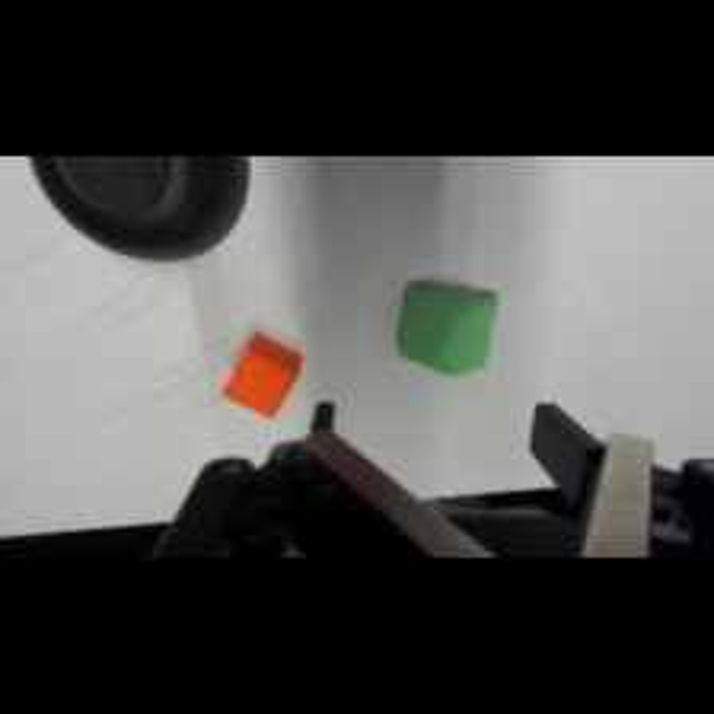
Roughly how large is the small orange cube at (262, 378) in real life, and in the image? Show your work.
Real size ≈ 6.6 cm
Edges: (249, 405), (279, 345)
Size in the image = √((279 - 249)² + (405 - 345)²) = 67 px
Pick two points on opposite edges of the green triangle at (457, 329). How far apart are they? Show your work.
Real size ≈ 9.2 cm
Edges: (398, 318), (489, 336)
Size in the image = √((489 - 398)² + (336 - 318)²) = 93 px
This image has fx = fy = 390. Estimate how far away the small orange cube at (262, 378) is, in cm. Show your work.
Distance from the camera = focal length × real size / size in the image = 390 × 6.6 / 67 = 38.4 cm
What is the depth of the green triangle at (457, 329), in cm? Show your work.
Distance from the camera = focal length × real size / size in the image = 390 × 9.2 / 93 = 38.6 cm
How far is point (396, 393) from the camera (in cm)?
43.8
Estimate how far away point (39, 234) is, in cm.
35.8
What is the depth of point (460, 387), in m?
0.441
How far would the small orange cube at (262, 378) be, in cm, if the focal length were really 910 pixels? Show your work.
Distance from the camera = focal length × real size / size in the image = 910 × 6.6 / 67 = 89.6 cm
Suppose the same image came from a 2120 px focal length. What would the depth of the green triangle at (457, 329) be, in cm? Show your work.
Distance from the camera = focal length × real size / size in the image = 2120 × 9.2 / 93 = 209.7 cm
